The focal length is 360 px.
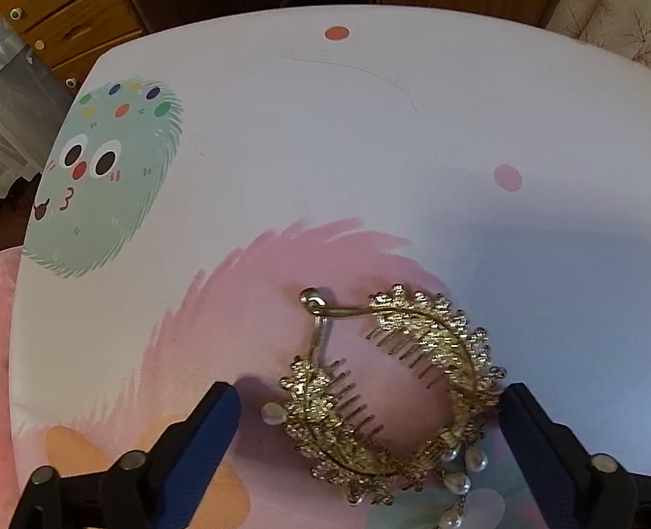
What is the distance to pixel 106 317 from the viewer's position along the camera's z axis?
0.13 m

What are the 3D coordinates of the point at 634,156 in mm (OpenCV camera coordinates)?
(153, -60, 125)

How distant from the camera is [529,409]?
8.3cm

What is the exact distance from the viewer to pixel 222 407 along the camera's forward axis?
0.10 meters

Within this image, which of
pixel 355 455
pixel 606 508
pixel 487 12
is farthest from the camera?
pixel 487 12

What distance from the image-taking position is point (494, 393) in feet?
0.34

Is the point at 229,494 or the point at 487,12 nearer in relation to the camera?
the point at 229,494

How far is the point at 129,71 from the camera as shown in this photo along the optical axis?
174 millimetres

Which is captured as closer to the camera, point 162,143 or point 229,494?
point 229,494

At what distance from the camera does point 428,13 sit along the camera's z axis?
0.524 feet

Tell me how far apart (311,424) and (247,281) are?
5.5 centimetres

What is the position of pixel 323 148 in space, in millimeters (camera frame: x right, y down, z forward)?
(-2, -47, 140)

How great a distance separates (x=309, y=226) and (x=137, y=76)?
150 millimetres

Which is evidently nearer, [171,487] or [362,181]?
[171,487]

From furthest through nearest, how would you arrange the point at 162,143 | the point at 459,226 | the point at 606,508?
1. the point at 162,143
2. the point at 459,226
3. the point at 606,508

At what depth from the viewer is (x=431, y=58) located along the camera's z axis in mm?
149

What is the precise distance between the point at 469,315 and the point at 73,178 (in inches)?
7.99

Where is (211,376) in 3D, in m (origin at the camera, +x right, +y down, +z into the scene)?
(-0.042, 0.040, 0.121)

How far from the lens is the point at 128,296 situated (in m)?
0.13

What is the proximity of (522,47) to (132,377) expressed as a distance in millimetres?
247

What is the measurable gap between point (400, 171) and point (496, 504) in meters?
0.13

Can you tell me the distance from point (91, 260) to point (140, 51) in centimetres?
13.9

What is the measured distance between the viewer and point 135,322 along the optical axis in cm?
13.0
